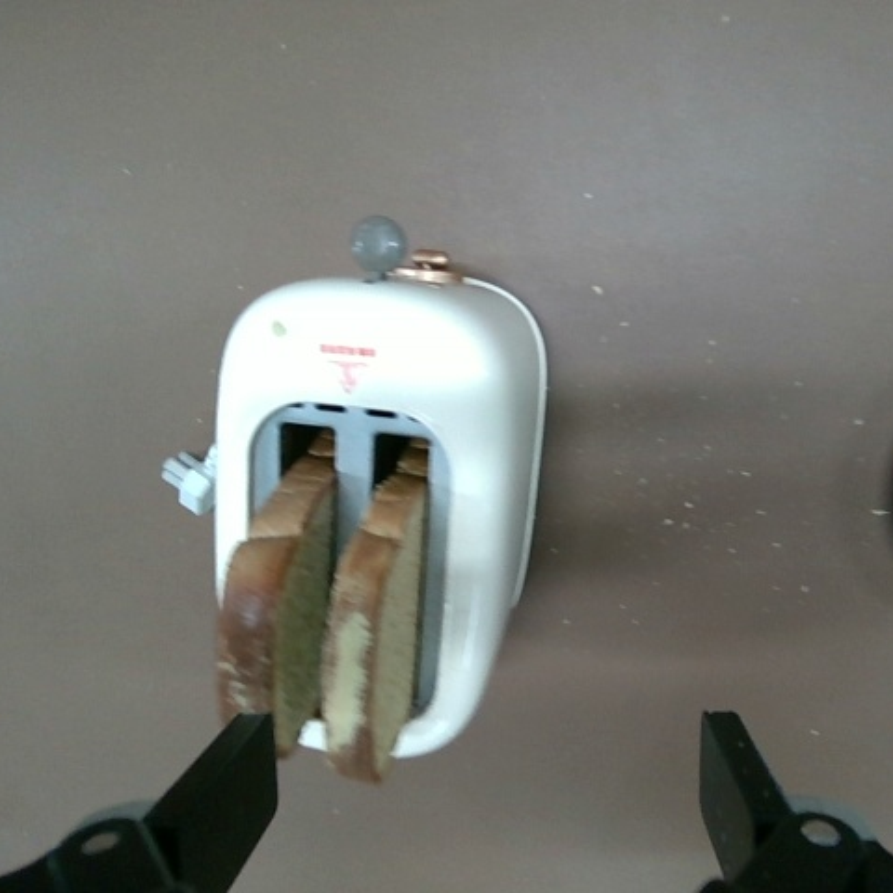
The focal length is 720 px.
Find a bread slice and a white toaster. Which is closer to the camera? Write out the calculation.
Bread slice: pixel (371, 646), depth ≈ 25.0 cm
White toaster: pixel (425, 352), depth ≈ 29.2 cm
Compare the depths: 25.0 < 29.2
Closer: bread slice
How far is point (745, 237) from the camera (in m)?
0.424
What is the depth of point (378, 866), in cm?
55.2
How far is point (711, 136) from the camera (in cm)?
41.3
